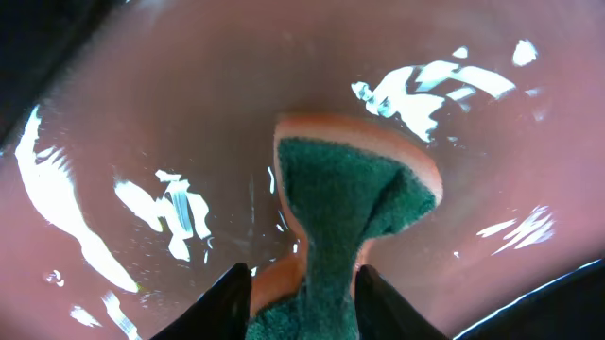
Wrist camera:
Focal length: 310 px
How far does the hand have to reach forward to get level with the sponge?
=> Approx. 0.3 inches.
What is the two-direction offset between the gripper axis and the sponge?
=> Go 0.7 inches to the right and 1.2 inches up.
